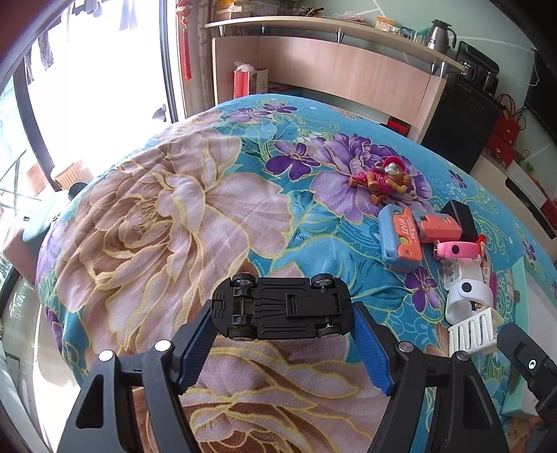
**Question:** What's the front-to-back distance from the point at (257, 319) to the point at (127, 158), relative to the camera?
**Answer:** How much farther the point at (127, 158) is than the point at (257, 319) from the camera: 12.0 centimetres.

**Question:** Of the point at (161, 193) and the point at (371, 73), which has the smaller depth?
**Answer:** From the camera's viewpoint, the closer of the point at (161, 193) and the point at (371, 73) is the point at (161, 193).

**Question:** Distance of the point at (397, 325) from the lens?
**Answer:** The point at (397, 325) lies at roughly 13.9 centimetres from the camera.

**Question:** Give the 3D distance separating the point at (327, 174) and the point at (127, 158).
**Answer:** In the real scene, the point at (327, 174) and the point at (127, 158) are separated by 26.9 centimetres, point to point.

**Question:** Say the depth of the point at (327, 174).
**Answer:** From the viewpoint of this photo, the point at (327, 174) is 23.6 centimetres away.

